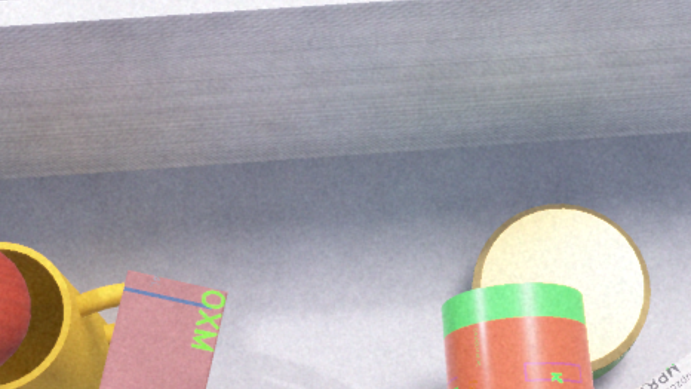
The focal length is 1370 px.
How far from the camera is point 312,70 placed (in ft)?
1.99

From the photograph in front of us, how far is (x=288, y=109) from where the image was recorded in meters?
0.64

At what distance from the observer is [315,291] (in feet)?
2.24

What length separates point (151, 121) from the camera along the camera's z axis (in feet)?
2.13

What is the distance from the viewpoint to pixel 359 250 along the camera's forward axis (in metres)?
0.69

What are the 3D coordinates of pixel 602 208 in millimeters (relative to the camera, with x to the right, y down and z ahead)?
(131, 7, 688)

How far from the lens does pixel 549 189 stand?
693mm

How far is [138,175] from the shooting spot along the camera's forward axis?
2.322ft

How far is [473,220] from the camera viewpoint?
69.0 cm

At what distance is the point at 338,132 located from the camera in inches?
26.58
